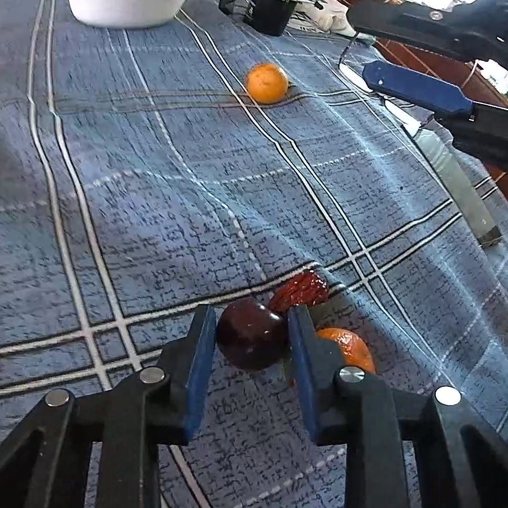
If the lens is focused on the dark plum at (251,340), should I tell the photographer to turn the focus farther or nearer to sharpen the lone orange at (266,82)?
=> farther
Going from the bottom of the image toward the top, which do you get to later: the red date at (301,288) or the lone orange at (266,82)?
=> the lone orange
